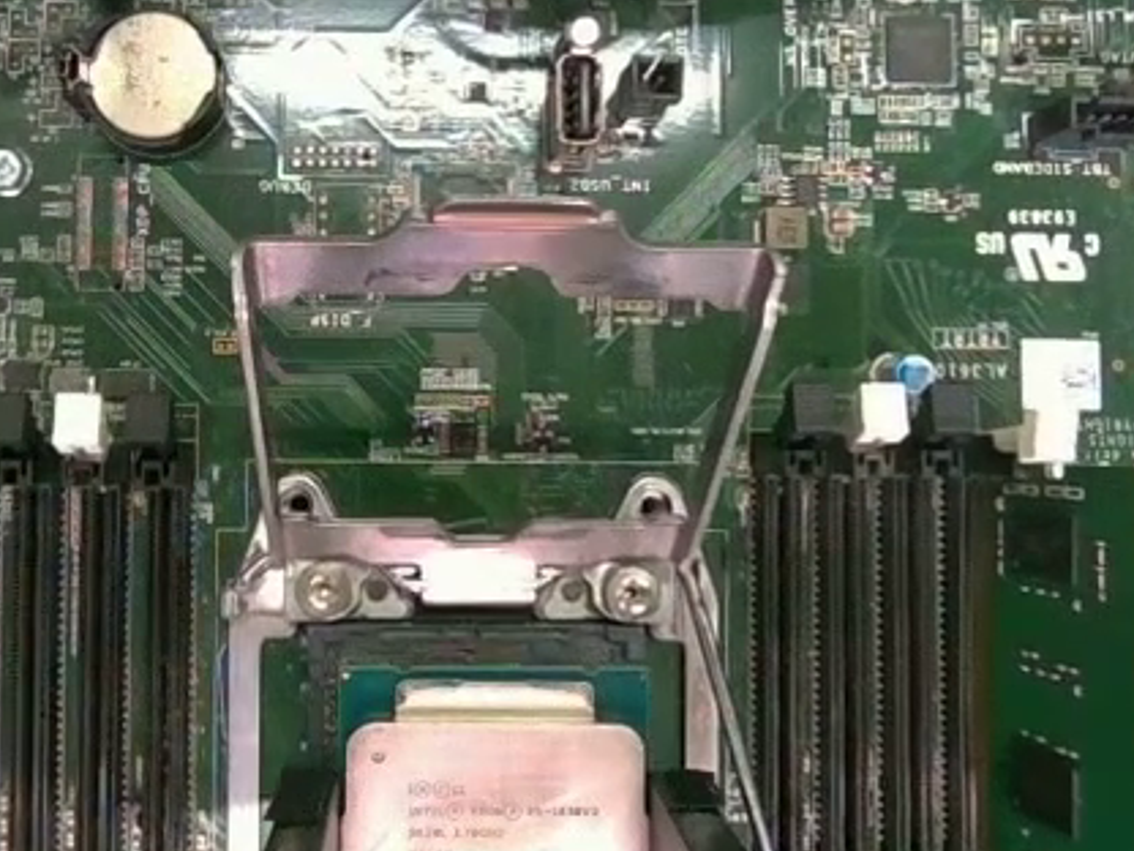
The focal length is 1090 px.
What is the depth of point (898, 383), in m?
0.156
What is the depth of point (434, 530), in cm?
16.5
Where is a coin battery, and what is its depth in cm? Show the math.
Position in the image: (154, 83)
Opposite edges: (110, 23), (192, 151)
Apparent size = √((192 - 110)² + (151 - 23)²) = 152 px
True size ≈ 2.3 cm
Distance = focal length · true size / apparent size = 1090 · 2.3 / 152 = 16.5 cm
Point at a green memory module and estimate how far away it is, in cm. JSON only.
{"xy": [1061, 710], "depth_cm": 14.9}
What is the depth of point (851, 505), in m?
0.167
